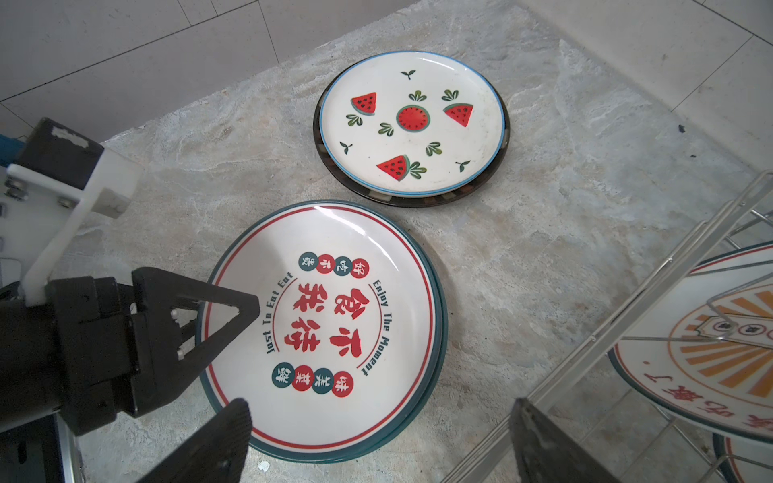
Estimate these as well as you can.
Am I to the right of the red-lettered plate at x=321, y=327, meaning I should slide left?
yes
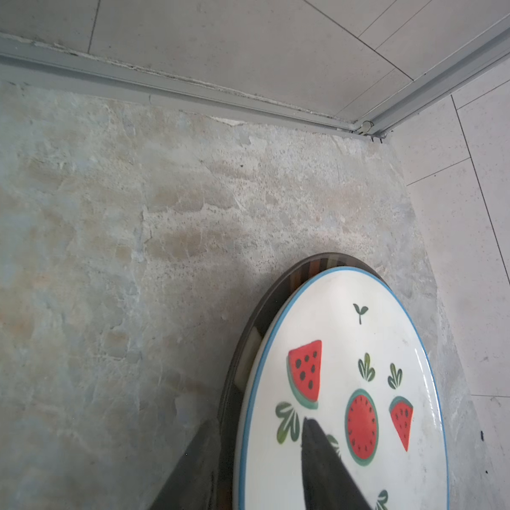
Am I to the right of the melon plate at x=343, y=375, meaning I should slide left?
no
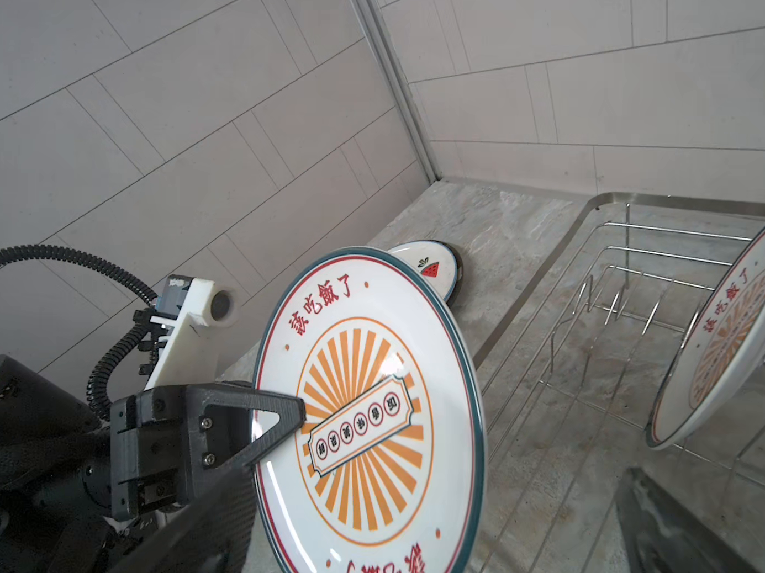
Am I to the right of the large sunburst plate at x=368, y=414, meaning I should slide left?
yes
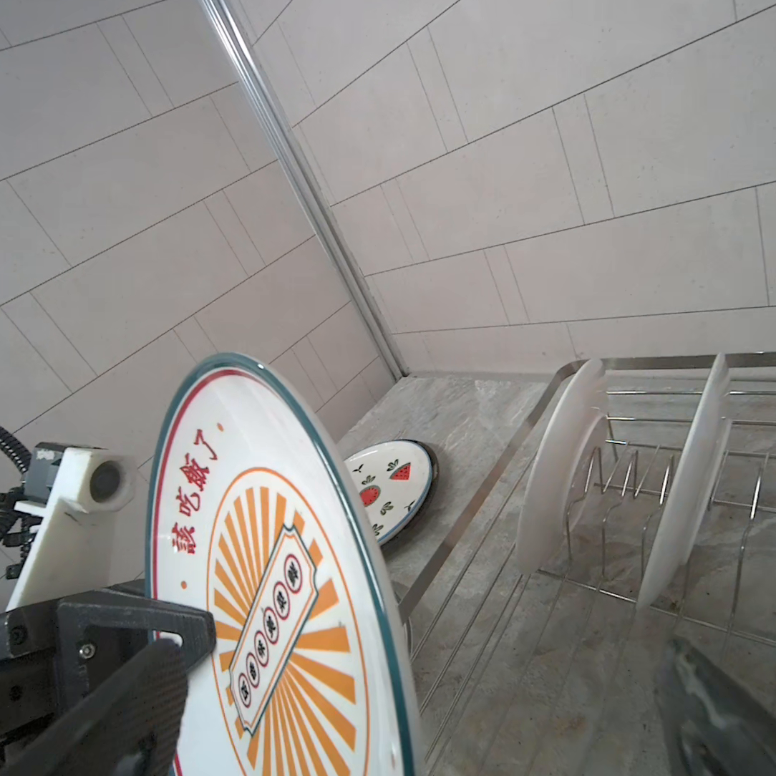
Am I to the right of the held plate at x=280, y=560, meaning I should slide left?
yes
